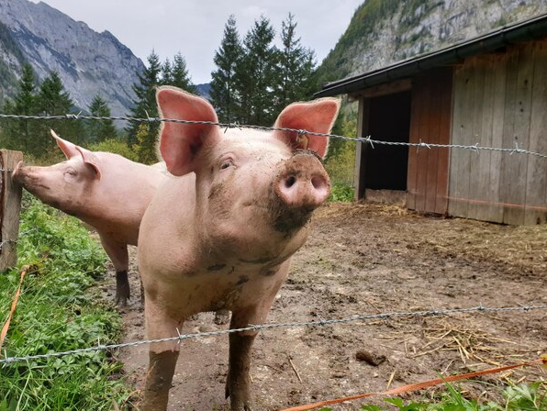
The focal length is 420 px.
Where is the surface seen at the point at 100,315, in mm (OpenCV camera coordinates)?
(-1184, 750, 2892)

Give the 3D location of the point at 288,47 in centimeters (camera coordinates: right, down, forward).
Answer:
(102, -1071, 2864)

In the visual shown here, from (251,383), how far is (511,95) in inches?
225

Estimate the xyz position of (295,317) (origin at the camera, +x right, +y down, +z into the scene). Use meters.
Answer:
(0.17, 0.88, 3.31)

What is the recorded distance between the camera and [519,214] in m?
5.88

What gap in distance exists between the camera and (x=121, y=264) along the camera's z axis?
11.4 ft

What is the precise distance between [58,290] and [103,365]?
127 centimetres

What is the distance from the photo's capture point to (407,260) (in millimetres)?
4949

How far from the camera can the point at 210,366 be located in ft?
8.28

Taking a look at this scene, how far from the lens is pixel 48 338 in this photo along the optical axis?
218 centimetres

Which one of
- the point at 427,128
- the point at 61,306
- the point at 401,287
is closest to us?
the point at 61,306

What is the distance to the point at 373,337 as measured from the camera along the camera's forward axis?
2.84m

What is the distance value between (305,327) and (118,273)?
62.5 inches

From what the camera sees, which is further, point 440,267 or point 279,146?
point 440,267

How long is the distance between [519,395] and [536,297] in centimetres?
209

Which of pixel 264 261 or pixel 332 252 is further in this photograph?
pixel 332 252

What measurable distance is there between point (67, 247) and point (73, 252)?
33cm

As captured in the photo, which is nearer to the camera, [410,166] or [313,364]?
[313,364]

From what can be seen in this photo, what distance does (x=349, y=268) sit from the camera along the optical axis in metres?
4.69

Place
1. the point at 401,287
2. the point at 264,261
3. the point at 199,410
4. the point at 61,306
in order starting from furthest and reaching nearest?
the point at 401,287 > the point at 61,306 > the point at 199,410 > the point at 264,261

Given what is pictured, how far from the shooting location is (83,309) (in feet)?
10.1

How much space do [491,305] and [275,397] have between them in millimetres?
2027

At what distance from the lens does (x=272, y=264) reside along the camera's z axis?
1.42 m
